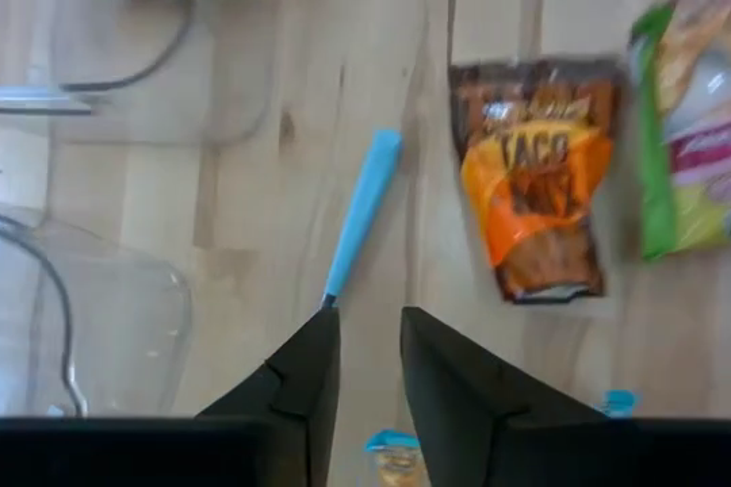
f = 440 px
**To pick up the orange taco mix packet at (535, 108), how wide is it across?**
about 63 mm

**Can you estimate how far the orange taco mix packet at (535, 108) is from the light blue utensil handle at (381, 160)?**
about 80 mm

**Can you tell how far the orange taco mix packet at (535, 108) is from the camera?**
about 216 mm

